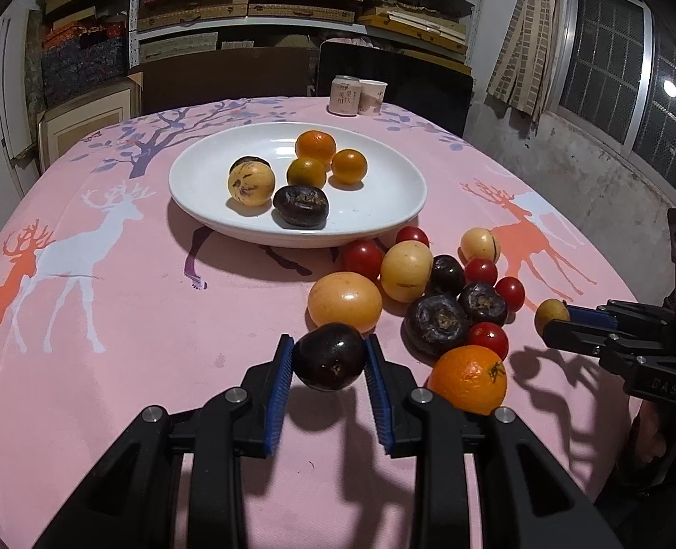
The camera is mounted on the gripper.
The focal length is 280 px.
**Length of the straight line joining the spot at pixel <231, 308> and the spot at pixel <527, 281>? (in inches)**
10.5 in.

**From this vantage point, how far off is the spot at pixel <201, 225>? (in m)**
0.221 m.

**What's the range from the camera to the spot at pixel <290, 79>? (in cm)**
111.7 cm.

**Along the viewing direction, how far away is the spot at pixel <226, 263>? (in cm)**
19.6 cm.

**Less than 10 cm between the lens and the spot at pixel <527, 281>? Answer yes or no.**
No.

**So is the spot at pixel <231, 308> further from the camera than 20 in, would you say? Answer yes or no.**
No.

